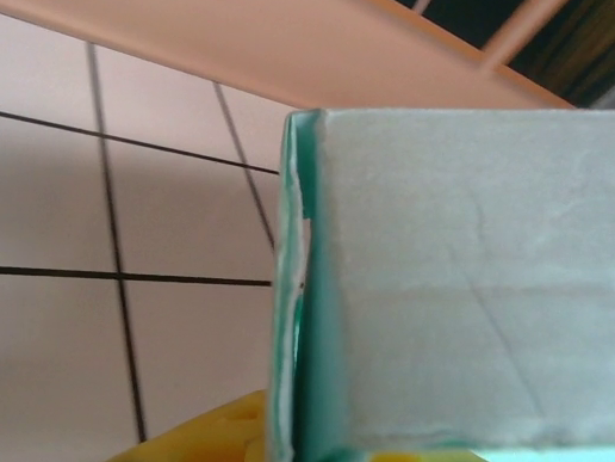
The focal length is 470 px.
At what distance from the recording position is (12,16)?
300 millimetres

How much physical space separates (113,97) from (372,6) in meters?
0.246

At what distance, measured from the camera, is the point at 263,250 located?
0.952ft

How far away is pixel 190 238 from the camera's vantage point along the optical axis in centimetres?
26.2

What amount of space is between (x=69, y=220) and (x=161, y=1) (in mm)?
215

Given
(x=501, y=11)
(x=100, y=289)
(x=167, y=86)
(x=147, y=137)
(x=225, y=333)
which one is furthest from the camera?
(x=501, y=11)

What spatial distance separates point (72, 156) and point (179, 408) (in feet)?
0.486

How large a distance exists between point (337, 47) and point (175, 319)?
0.319 m

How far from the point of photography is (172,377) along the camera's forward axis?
20.2cm

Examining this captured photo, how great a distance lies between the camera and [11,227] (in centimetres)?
20.4

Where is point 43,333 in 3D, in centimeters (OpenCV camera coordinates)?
(-10.7, 4.1, 18.3)

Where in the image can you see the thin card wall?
(302, 349)

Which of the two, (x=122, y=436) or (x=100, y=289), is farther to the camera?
(x=100, y=289)

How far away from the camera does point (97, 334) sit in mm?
196

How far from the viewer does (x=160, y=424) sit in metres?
0.187

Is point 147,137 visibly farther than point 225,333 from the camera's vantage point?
Yes

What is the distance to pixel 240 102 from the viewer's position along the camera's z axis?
1.279ft

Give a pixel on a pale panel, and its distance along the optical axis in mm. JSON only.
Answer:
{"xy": [488, 278], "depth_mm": 45}

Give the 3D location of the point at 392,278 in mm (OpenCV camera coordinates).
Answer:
(8, 5, 45)
